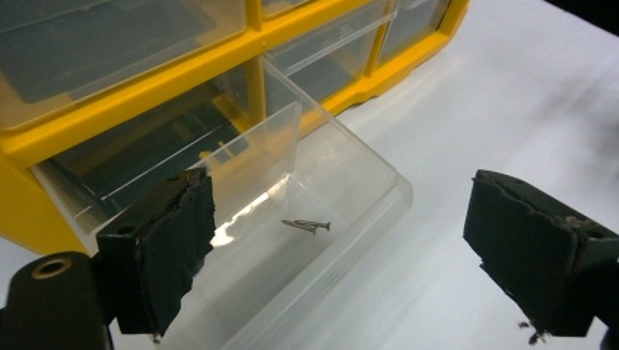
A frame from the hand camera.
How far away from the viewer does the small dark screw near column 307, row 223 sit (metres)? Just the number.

0.237

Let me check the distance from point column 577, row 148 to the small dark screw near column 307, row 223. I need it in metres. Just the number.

0.276

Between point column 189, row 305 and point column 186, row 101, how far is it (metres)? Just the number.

0.154

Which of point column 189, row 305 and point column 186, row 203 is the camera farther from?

point column 189, row 305

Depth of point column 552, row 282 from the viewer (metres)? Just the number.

0.067

